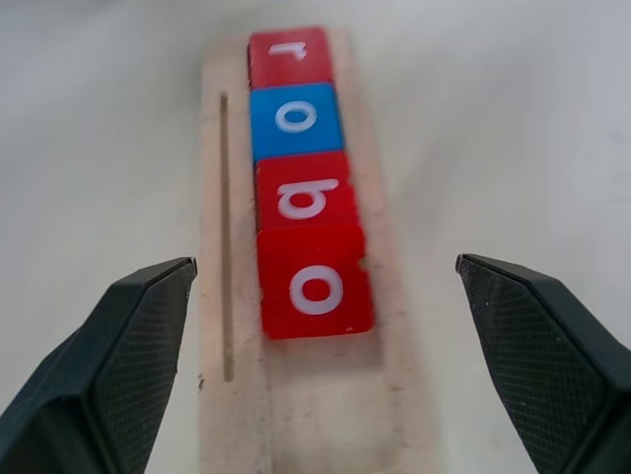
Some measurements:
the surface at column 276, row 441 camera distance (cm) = 10.7
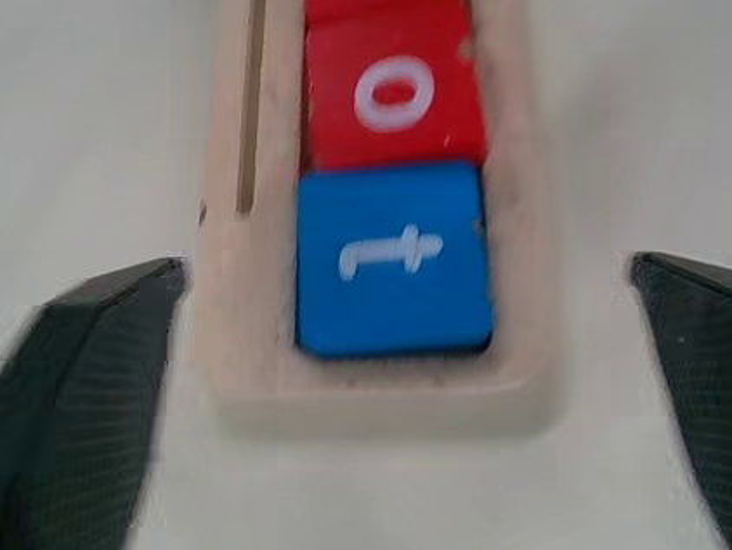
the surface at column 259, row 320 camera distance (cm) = 11.2
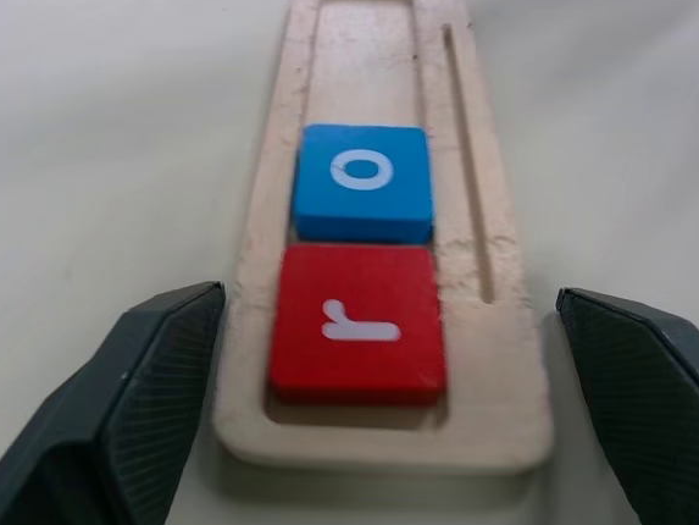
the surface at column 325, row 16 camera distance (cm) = 17.6
